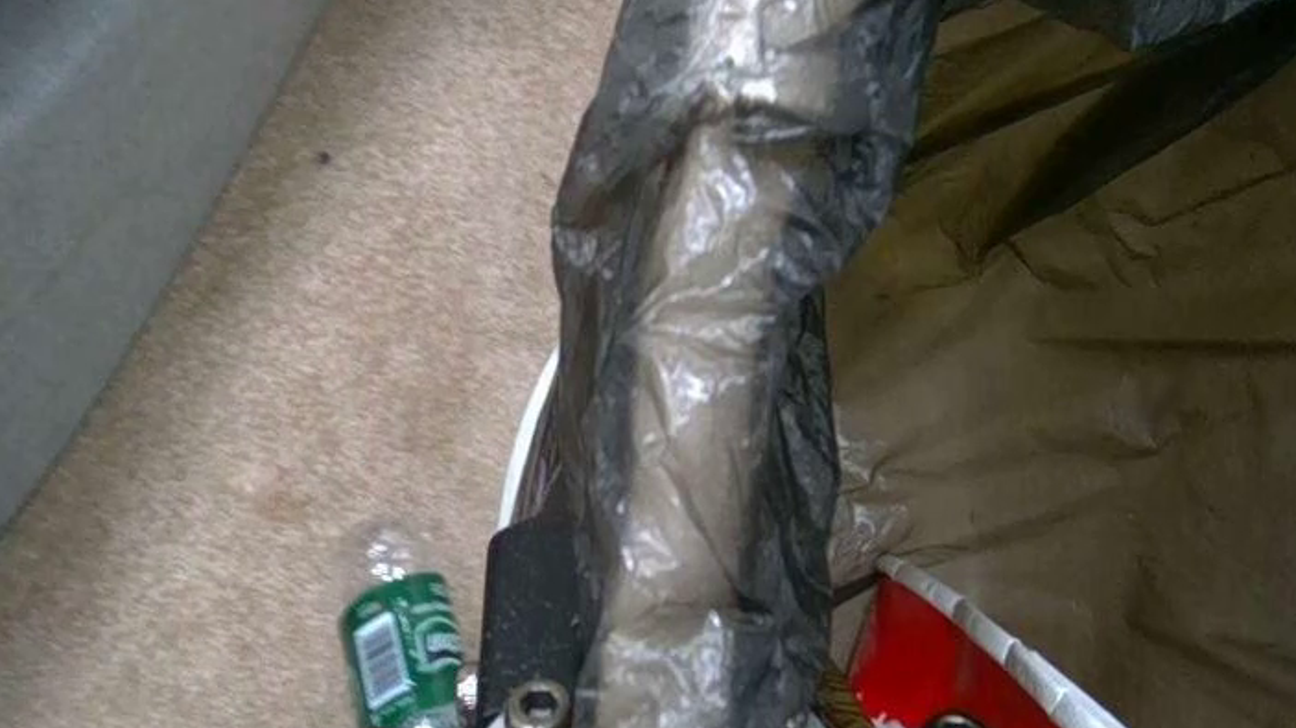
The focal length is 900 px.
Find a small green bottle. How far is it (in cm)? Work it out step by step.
Position in the image: (402, 653)
Edge pixels: (345, 652), (458, 630)
Size in pixels = √((458 - 345)² + (652 - 630)²) = 115 px
Actual size ≈ 5.4 cm
Depth = focal length · actual size / size in pixels = 900 · 5.4 / 115 = 42.3 cm
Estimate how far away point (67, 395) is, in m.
0.482
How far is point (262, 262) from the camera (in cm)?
58.4
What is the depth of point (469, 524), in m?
0.529
